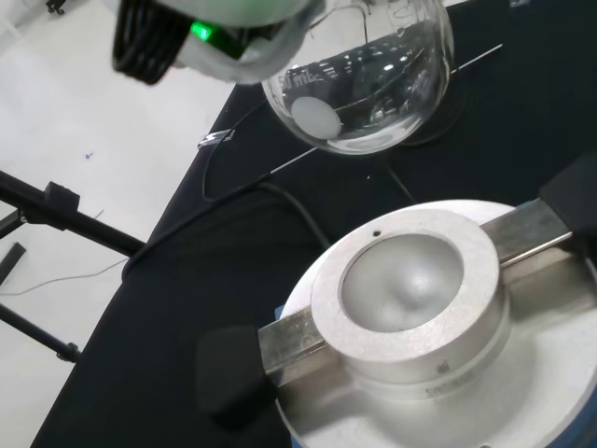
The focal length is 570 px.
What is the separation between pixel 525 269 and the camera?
21.9 centimetres

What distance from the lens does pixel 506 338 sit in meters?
0.216

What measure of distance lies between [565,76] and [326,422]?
366 millimetres

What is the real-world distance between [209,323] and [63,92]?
11.377 feet

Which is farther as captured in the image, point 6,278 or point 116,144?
point 116,144

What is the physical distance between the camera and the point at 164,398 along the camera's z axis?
1.316 ft

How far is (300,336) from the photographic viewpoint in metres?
0.235

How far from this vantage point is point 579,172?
227mm

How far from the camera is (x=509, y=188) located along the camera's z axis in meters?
0.401

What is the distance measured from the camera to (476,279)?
0.691 ft

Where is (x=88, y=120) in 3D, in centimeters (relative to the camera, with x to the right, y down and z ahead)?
(-111.9, -54.7, 301.8)

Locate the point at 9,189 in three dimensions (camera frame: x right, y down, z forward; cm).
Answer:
(-25.8, -3.1, 50.9)

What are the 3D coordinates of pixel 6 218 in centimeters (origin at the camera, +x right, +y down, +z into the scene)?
(-27.8, -0.6, 54.3)

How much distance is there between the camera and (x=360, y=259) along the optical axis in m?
0.249

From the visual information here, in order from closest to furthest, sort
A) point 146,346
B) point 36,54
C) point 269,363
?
point 269,363
point 146,346
point 36,54

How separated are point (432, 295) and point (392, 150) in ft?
0.895

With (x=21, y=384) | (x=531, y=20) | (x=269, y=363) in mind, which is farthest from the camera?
(x=21, y=384)

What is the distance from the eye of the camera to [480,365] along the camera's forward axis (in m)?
0.210

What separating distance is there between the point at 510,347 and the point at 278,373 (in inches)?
3.55

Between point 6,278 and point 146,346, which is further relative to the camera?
point 6,278

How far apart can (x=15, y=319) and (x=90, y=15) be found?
397.1 centimetres

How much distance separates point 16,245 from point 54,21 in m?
2.932

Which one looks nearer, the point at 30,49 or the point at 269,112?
the point at 269,112
